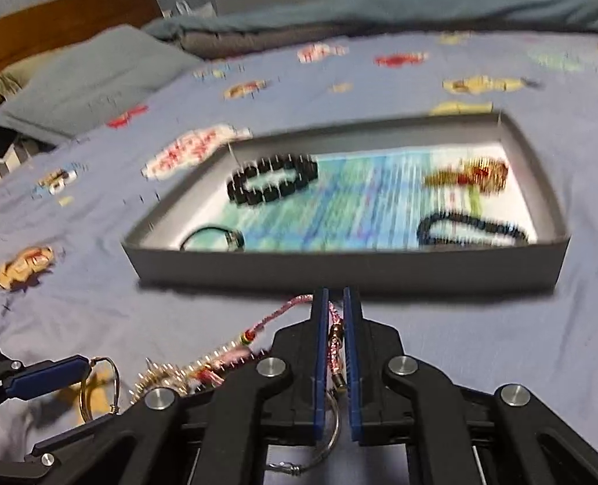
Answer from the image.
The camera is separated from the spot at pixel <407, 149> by 324 millimetres.
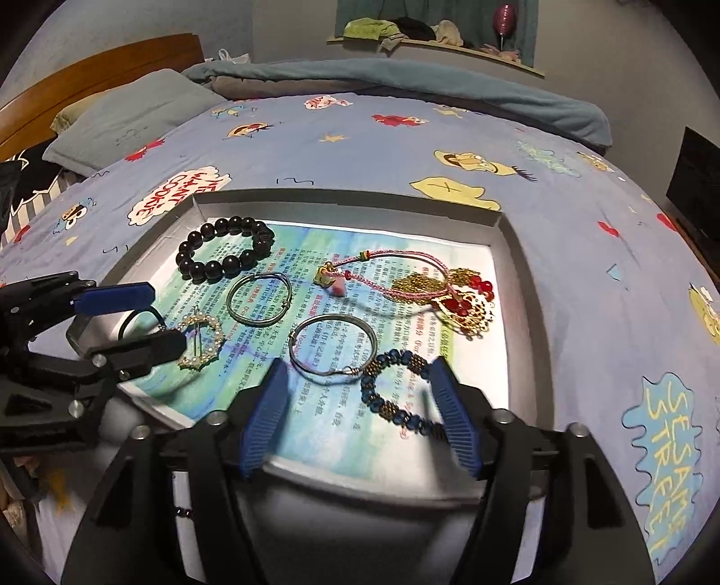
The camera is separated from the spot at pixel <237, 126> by 553 millimetres.
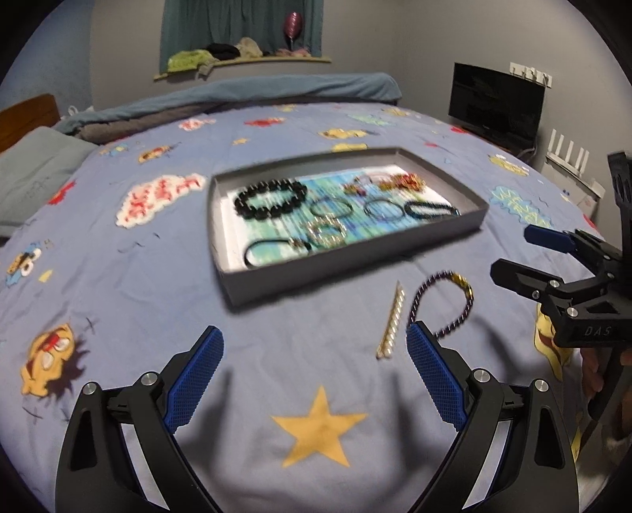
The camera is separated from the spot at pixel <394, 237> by 191 millimetres.
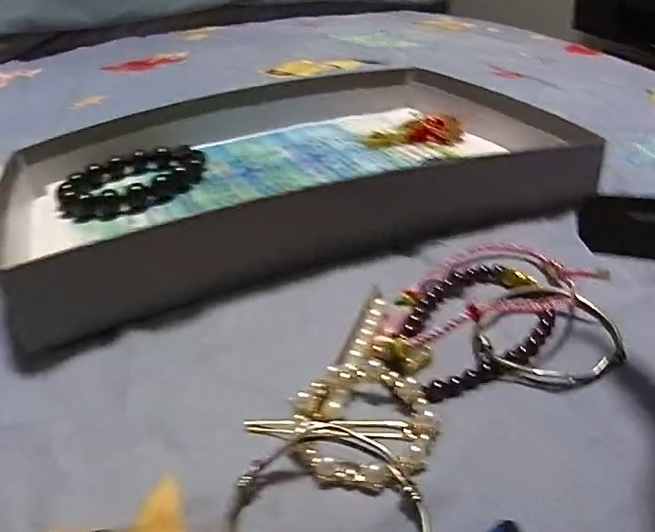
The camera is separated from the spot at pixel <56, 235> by 273 millimetres.
